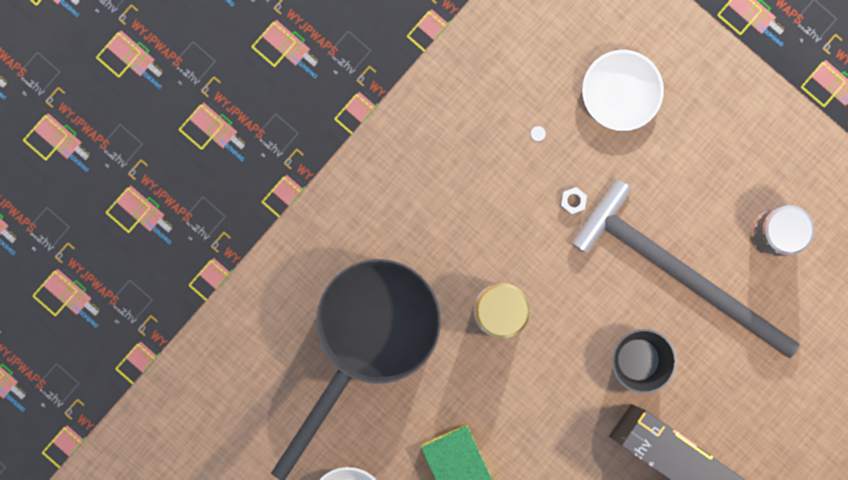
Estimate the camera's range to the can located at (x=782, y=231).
Around 2.48 metres.
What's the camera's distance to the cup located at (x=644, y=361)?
Around 2.59 metres.
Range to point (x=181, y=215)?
Around 3.30 metres.
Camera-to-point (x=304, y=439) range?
Around 2.48 metres.
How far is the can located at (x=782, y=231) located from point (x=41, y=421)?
Around 1.46 metres.
